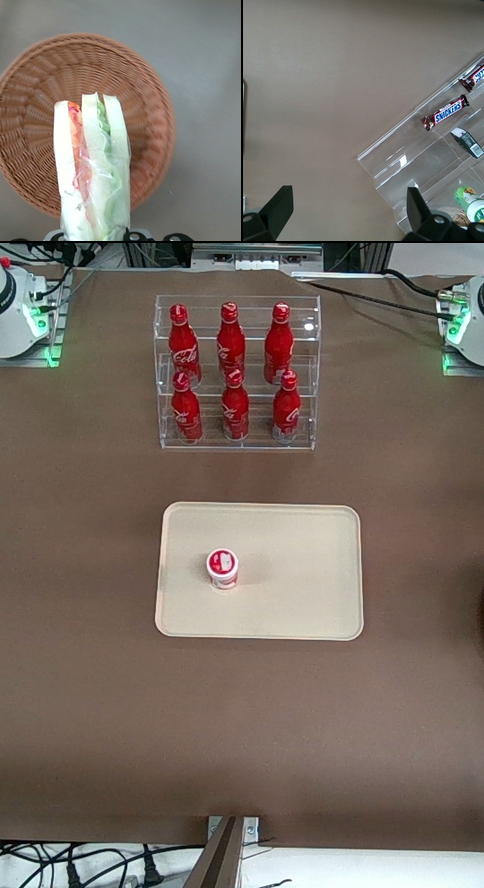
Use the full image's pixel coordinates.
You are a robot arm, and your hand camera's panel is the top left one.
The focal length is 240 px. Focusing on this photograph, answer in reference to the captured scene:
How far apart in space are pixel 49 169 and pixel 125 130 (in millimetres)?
310

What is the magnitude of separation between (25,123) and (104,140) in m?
0.319

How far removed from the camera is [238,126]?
1.304 ft

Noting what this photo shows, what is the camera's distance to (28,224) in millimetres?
439

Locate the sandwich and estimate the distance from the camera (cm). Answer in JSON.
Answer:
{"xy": [93, 176], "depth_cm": 12.4}

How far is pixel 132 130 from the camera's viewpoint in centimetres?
39.9

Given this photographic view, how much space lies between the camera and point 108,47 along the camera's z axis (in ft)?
1.135

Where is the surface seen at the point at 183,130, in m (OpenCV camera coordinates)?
(0.107, 0.017, 0.404)

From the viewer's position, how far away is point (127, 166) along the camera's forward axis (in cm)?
13.4

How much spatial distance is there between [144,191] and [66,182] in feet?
0.833

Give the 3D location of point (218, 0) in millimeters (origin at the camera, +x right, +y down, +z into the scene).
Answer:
(156, -191, 387)

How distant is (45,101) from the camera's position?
408mm

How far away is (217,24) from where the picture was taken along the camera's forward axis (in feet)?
1.276

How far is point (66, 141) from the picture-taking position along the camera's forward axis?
0.138m

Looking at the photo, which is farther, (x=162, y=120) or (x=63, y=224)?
(x=162, y=120)

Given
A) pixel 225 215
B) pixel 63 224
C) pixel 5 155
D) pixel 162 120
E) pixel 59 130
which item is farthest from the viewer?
pixel 225 215

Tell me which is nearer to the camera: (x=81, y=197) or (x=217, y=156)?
(x=81, y=197)

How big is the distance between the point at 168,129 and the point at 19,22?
0.313 m
